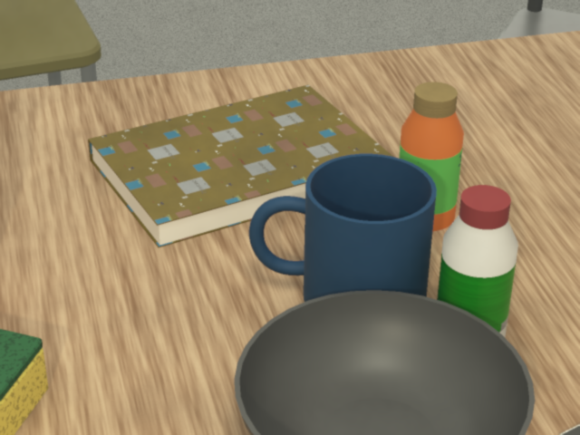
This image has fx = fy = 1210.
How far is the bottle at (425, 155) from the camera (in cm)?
86.7
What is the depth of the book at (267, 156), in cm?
96.2
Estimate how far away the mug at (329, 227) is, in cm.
78.9
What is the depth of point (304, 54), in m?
3.16
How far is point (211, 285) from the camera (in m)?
0.83
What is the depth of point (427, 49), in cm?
113.5
